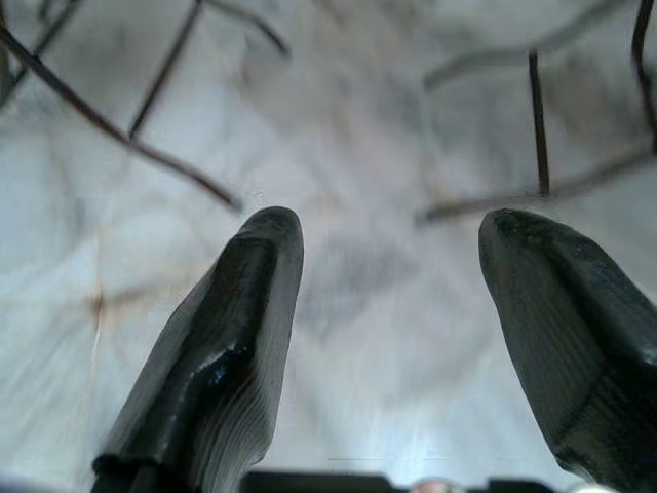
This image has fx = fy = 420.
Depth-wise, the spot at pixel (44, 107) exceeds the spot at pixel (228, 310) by 87.4 cm.
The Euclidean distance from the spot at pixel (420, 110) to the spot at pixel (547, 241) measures 99.8 cm.
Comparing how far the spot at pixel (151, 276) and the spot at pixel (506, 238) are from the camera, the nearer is the spot at pixel (506, 238).
